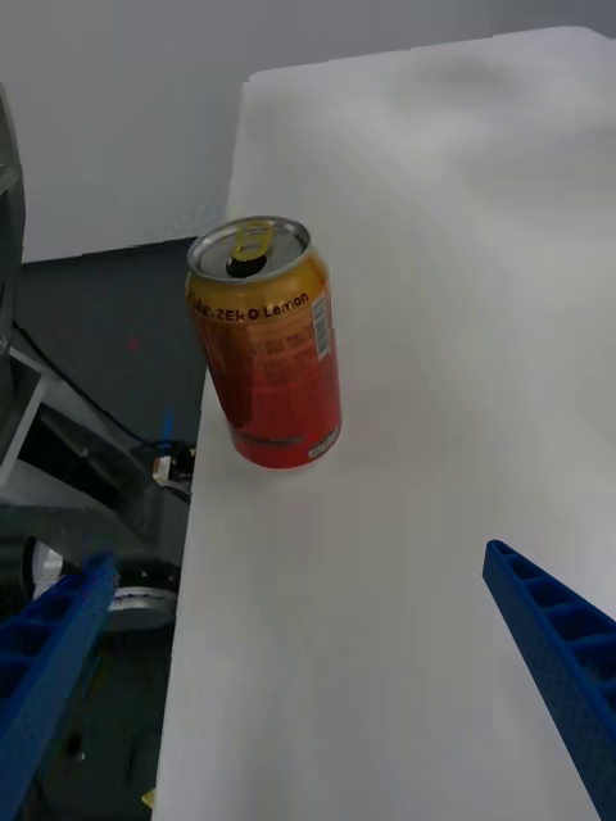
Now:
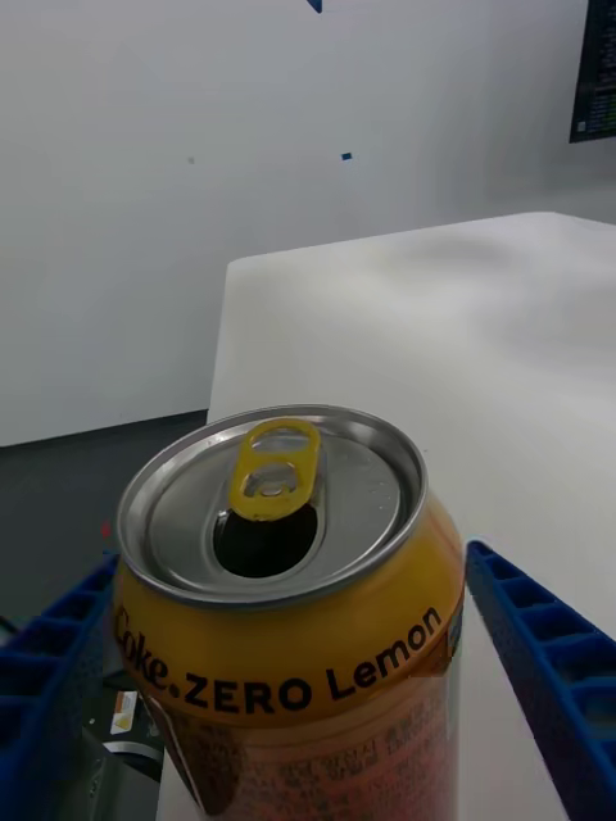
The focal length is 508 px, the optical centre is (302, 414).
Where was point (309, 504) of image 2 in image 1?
[264, 255]
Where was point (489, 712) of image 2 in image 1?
[372, 396]
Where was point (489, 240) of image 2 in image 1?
[500, 64]
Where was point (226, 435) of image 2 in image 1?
[232, 229]
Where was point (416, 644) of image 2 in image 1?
[297, 303]
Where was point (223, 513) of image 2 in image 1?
[230, 259]
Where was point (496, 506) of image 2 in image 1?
[414, 299]
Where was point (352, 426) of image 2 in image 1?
[287, 226]
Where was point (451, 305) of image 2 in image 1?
[438, 139]
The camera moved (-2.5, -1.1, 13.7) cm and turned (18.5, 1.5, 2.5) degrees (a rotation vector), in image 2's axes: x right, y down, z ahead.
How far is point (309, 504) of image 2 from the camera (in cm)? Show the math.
Match in image 1: (264, 255)
Lens distortion: small
Without the rotation = (264, 255) rotated by (-18.5, -1.5, -2.5) degrees = (249, 426)
Parallax in y = 426 − 504 = -78 px
Pixels from centre = 426 − 414 = 12 px
Depth = (focal length × move down − pixels from centre × move ahead) / parallax = (508 × (-1.1) − 12 × 13.7) / (-78) = (-558.8 − 164.4) / (-78) = -723.2 / (-78) = 9.3 cm
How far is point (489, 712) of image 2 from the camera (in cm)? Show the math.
Match in image 1: (372, 396)
Lens distortion: small
Without the rotation = (372, 396) rotated by (-18.5, -1.5, -2.5) degrees = (364, 561)
Parallax in y = 561 − 712 = -151 px
Pixels from centre = 561 − 414 = 147 px
Depth = (focal length × move down − pixels from centre × move ahead) / parallax = (508 × (-1.1) − 147 × 13.7) / (-151) = (-558.8 − 2013.9) / (-151) = -2572.7 / (-151) = 17.0 cm
